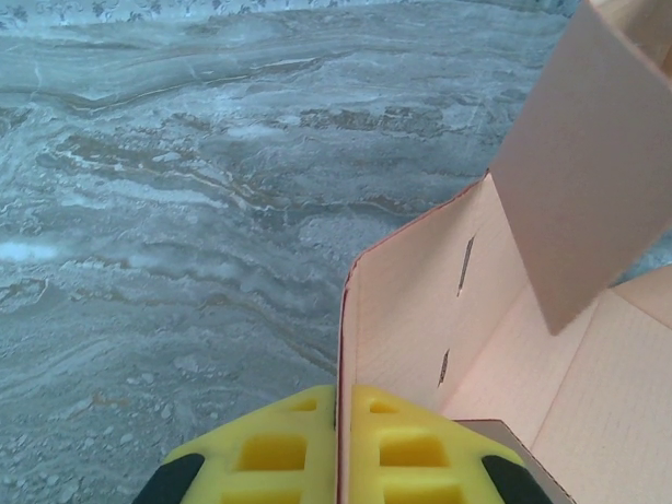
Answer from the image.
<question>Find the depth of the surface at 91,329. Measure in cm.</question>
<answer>18.5</answer>
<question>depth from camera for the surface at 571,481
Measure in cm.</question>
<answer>17.1</answer>
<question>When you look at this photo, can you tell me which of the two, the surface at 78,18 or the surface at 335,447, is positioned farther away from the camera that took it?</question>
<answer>surface at 78,18</answer>
